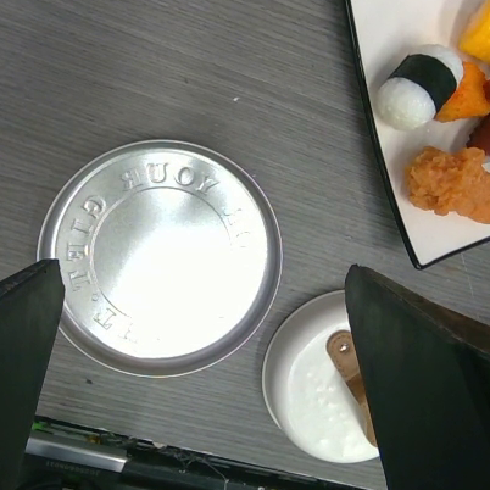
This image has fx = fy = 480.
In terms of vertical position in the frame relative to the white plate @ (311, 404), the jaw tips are further up.
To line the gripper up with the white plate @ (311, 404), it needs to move 6.2 cm to the right.
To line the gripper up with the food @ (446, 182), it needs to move 12.6 cm to the right.
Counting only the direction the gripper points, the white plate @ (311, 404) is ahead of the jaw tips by 1.2 cm.
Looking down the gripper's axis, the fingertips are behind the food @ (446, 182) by 9.2 cm.
